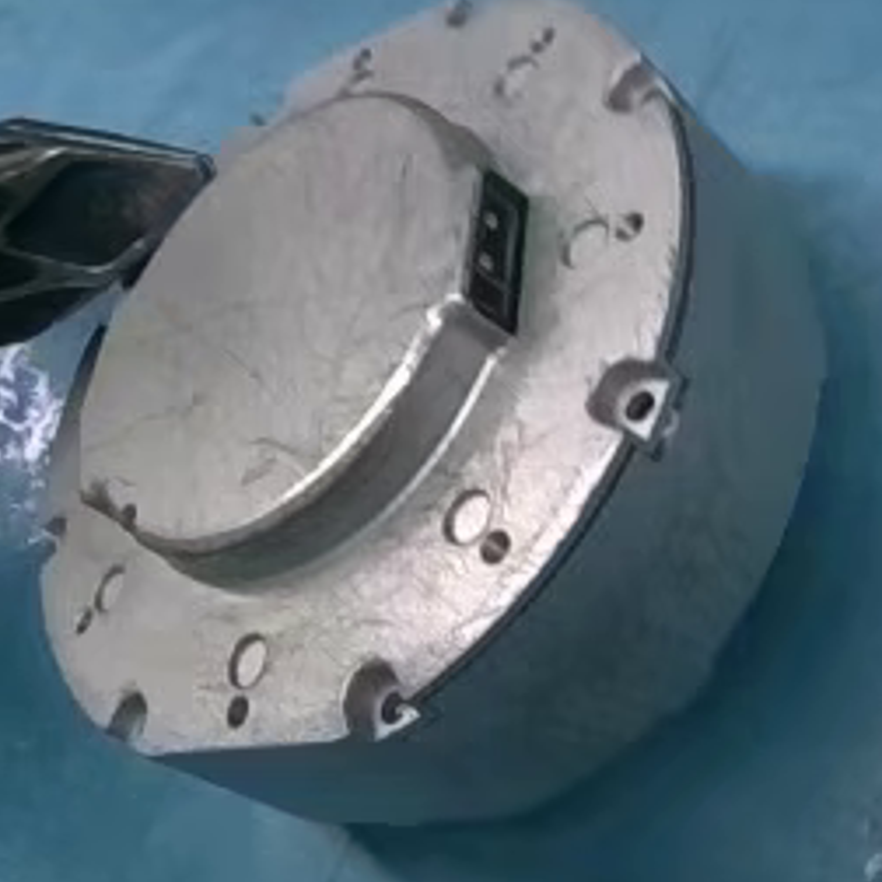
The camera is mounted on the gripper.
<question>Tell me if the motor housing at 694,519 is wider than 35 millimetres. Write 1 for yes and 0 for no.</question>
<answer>1</answer>
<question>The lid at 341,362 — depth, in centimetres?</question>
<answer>~13.7 centimetres</answer>
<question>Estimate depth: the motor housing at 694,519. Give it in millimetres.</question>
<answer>~127 millimetres</answer>
